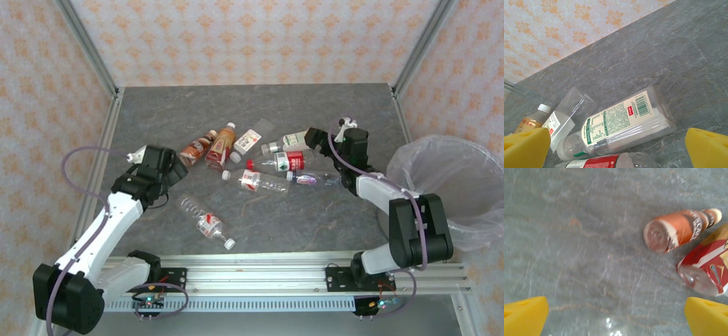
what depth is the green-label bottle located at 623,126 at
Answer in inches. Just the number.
6.9
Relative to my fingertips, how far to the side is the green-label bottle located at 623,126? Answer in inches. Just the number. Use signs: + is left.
-0.3
